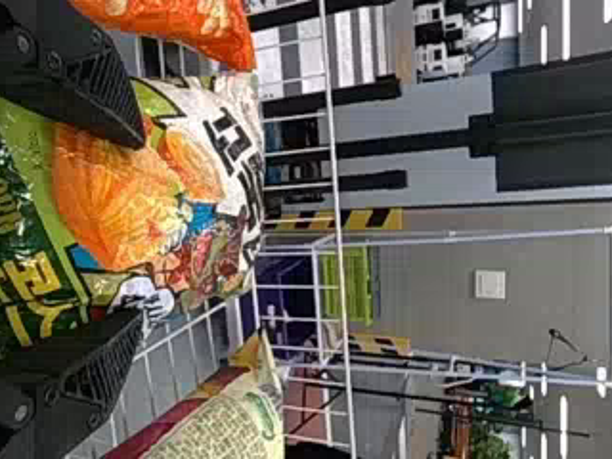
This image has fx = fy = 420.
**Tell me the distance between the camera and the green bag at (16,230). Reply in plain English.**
Estimated at 0.14 m.

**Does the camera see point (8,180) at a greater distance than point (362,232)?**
no

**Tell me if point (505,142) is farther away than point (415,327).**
no

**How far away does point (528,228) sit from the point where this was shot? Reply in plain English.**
1.80 m from the camera.

